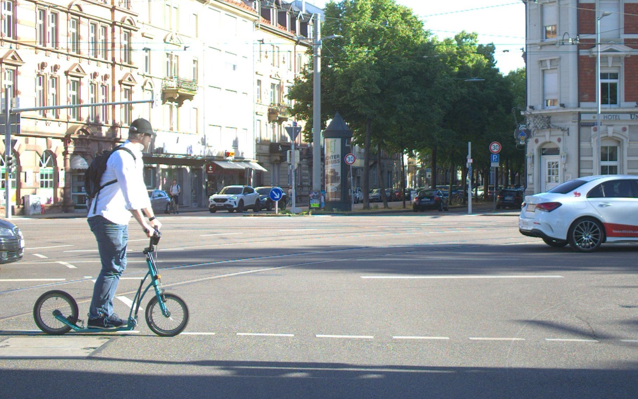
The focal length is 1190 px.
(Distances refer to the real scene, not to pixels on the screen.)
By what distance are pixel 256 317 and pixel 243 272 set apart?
5.28 meters

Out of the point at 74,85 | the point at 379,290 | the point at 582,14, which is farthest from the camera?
the point at 74,85

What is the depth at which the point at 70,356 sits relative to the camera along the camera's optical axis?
9.36 metres

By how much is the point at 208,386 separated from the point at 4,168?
5384cm

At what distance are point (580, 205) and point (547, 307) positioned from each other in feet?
29.4

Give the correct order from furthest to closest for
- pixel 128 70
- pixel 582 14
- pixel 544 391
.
1. pixel 128 70
2. pixel 582 14
3. pixel 544 391

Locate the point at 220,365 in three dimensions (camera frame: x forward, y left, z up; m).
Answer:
(9.30, 0.76, -1.28)

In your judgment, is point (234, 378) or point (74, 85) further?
point (74, 85)

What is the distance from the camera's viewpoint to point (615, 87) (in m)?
63.5

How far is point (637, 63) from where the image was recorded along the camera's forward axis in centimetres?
5750

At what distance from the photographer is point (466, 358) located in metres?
9.88

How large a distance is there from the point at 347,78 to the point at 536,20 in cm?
1292

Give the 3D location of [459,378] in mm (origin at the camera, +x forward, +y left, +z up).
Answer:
(8908, -1047, -1329)

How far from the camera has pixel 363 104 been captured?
67679mm

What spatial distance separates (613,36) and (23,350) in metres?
51.4

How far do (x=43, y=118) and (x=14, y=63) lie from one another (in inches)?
157

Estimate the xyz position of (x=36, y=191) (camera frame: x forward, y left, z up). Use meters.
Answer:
(63.12, 14.98, 0.43)

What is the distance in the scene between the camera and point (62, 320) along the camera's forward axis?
1069cm

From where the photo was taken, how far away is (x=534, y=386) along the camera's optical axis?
867cm

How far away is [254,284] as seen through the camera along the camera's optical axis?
15.7 m

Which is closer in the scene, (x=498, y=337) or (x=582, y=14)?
(x=498, y=337)

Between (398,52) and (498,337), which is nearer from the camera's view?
(498,337)

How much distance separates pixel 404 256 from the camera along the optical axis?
20995 millimetres
